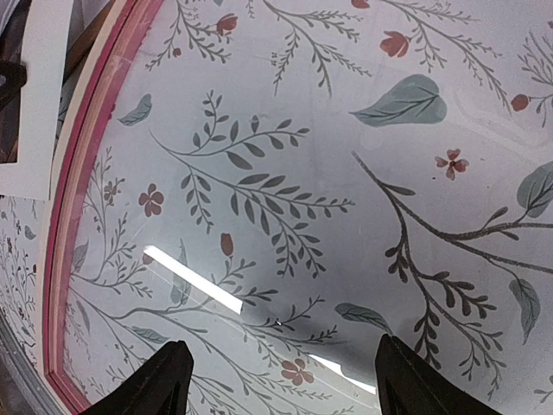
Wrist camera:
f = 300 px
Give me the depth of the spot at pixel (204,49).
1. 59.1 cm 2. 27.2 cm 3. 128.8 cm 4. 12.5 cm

4. 12.5 cm

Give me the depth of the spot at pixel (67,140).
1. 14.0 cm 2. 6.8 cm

1. 14.0 cm

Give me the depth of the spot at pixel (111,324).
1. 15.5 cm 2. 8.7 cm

1. 15.5 cm

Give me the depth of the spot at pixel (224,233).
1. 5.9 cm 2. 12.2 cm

2. 12.2 cm

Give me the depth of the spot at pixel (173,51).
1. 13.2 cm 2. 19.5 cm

1. 13.2 cm

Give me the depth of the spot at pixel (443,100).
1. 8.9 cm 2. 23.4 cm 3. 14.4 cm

1. 8.9 cm

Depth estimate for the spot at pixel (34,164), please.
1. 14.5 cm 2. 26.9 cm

1. 14.5 cm

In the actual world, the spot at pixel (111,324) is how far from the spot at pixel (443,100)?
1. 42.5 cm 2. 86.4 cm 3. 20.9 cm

3. 20.9 cm

